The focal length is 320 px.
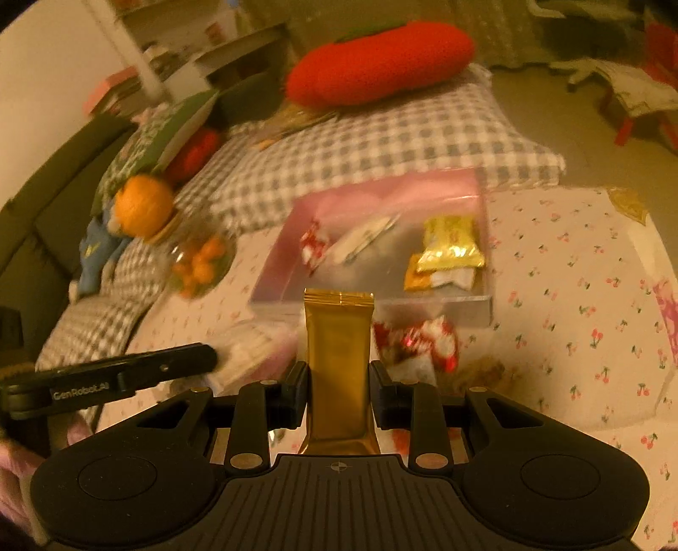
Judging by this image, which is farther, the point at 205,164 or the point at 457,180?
the point at 205,164

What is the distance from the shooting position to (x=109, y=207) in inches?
24.33

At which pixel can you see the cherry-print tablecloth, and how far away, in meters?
(572,297), 0.241 meters

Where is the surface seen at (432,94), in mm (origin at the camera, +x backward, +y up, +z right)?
(-467, 352, 164)

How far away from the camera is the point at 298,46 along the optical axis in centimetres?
160.9

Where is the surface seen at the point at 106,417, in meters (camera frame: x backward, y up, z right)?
(-0.399, -0.213, -0.397)

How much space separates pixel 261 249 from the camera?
0.492 m

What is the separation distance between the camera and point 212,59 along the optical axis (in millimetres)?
1113

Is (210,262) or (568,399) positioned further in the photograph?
(210,262)

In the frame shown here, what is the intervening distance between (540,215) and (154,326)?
2.039ft

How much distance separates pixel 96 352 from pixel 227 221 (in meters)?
0.349

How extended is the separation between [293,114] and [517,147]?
1.422 feet

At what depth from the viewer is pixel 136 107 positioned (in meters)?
0.944

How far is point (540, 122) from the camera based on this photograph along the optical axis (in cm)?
96.0

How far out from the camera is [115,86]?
823 mm

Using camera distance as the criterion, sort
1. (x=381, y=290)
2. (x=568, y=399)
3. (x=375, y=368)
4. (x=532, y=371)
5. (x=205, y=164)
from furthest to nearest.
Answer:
(x=205, y=164) > (x=381, y=290) > (x=532, y=371) > (x=568, y=399) > (x=375, y=368)

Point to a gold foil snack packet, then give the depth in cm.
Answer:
[339,351], 13.3 cm

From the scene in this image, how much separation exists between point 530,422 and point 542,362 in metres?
0.200

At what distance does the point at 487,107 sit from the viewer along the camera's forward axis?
0.399 metres
